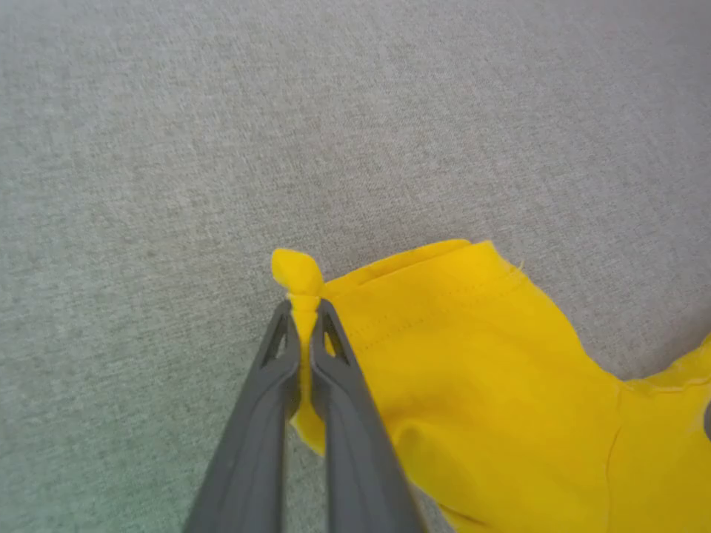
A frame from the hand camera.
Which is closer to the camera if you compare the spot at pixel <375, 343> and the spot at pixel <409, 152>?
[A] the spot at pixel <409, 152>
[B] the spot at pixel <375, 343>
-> [B]
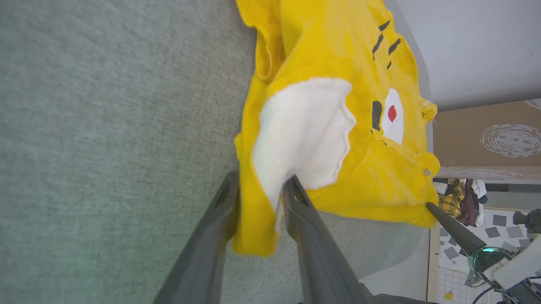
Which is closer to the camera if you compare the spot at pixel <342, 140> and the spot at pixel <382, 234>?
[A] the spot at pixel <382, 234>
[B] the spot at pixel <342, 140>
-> [B]
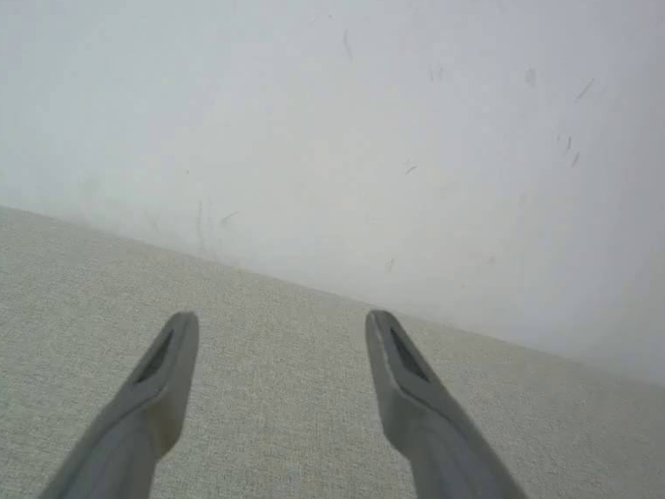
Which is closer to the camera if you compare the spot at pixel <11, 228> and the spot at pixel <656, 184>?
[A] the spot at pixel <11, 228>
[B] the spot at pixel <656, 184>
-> [A]
